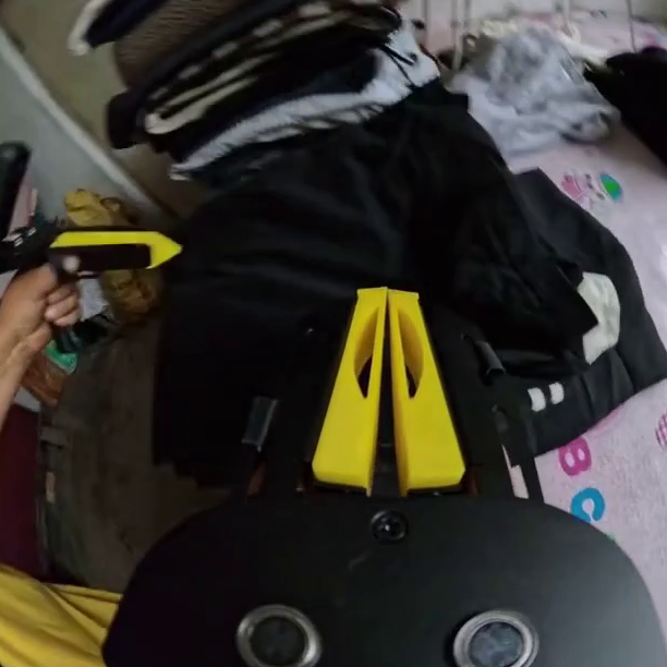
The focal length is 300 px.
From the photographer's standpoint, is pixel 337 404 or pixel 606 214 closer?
pixel 337 404

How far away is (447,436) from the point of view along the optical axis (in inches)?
2.62

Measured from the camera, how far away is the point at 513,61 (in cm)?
38.6

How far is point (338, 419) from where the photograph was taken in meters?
0.074

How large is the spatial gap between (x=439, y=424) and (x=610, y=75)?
0.818 metres

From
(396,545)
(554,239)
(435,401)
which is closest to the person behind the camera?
(396,545)

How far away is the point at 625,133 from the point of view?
35.1cm

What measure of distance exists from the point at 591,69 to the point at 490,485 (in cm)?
83.3

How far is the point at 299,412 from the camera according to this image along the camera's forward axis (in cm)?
7.6

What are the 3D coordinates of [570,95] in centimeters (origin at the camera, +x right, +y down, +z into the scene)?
(46.7, -47.1, 36.6)

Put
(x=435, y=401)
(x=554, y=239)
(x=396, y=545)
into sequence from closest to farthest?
(x=396, y=545)
(x=435, y=401)
(x=554, y=239)

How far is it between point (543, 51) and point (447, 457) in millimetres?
765

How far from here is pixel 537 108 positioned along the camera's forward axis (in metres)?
0.399

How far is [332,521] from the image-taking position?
5.0 cm

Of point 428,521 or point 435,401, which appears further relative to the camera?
point 435,401

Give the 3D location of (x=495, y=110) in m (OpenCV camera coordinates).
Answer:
(0.298, -0.420, 0.424)

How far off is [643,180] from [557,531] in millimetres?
663

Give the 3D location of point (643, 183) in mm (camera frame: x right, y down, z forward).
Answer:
(555, -253, 317)

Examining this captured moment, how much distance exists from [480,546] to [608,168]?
2.117ft

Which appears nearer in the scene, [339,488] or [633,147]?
[339,488]

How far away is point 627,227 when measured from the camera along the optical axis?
314 millimetres

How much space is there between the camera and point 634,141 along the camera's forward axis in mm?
340
